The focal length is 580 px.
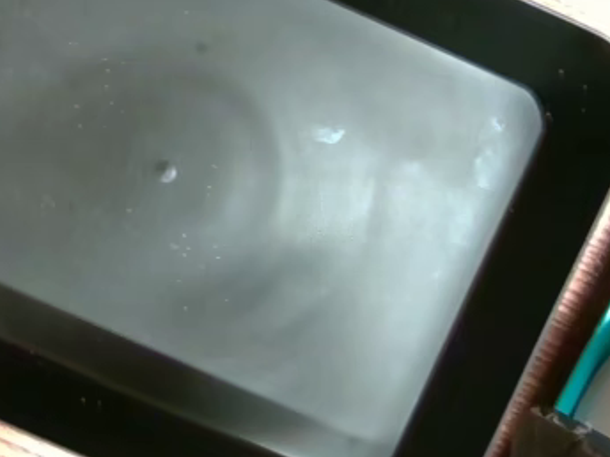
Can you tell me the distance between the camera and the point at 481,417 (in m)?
0.196

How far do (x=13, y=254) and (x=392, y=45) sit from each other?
167 mm

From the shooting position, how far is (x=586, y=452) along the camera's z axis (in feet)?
0.265

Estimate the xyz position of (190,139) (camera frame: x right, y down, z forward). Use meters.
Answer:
(-0.044, -0.034, 0.217)

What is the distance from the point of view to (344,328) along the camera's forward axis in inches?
8.94

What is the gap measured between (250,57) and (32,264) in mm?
116

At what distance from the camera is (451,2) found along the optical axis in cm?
19.5

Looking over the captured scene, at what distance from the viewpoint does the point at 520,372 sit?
188 mm

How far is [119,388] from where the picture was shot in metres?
0.219

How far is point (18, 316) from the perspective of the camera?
0.215 meters

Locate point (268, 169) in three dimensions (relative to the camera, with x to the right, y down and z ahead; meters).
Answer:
(-0.014, -0.023, 0.221)

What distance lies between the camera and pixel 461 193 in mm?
228

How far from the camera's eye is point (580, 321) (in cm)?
23.5

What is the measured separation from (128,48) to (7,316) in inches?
4.50

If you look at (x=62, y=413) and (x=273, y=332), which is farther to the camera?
(x=273, y=332)

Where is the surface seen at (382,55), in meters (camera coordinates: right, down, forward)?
(0.029, -0.065, 0.221)

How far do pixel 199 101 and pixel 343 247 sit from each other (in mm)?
78

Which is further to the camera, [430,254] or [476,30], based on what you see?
[430,254]

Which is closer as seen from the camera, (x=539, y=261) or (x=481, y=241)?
(x=539, y=261)

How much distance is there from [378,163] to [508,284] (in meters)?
0.063
